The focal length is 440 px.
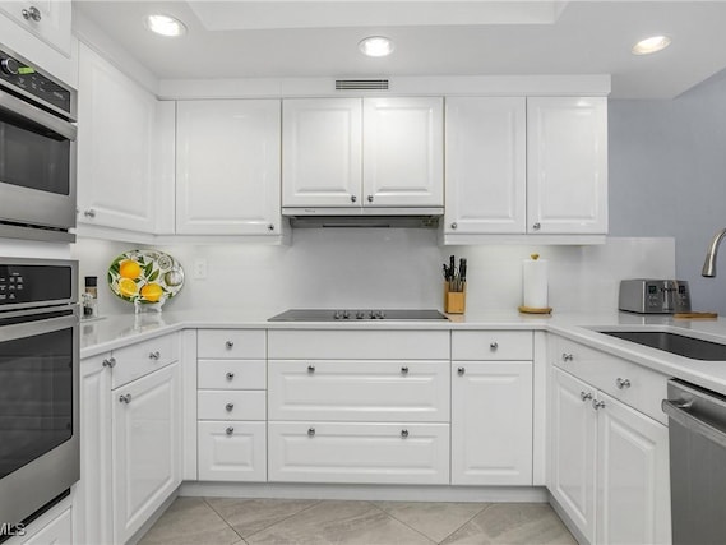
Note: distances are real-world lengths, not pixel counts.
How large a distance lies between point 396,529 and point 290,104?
2.16 meters

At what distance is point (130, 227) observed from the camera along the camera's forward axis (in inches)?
84.1

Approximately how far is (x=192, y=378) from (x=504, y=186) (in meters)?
1.89

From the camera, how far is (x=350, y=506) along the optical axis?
7.02 ft

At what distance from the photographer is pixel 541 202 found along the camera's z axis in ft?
7.91

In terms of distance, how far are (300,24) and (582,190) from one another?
165 centimetres

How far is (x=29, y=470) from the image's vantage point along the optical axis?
1.01 m

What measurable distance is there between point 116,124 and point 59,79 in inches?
39.6

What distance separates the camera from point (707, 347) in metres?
1.73

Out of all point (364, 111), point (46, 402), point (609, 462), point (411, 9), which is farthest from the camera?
point (364, 111)

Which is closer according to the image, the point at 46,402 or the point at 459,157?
the point at 46,402

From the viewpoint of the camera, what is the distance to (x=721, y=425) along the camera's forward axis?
3.33 feet

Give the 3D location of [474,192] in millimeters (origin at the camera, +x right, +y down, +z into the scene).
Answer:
(594, -432, 2405)

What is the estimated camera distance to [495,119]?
2.41 meters

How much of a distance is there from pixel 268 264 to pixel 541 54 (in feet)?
6.04

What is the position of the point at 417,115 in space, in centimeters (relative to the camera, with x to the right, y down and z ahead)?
(29, -84, 239)

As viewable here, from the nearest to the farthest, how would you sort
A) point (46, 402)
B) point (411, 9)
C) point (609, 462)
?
point (46, 402)
point (609, 462)
point (411, 9)

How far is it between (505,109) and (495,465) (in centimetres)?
182

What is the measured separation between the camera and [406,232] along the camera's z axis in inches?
107

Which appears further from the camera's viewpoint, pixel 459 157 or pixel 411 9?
pixel 459 157

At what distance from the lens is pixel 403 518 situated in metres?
2.05

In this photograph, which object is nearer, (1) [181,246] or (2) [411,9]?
(2) [411,9]

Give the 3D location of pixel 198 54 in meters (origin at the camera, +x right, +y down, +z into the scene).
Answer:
(-0.80, -1.06, 2.12)
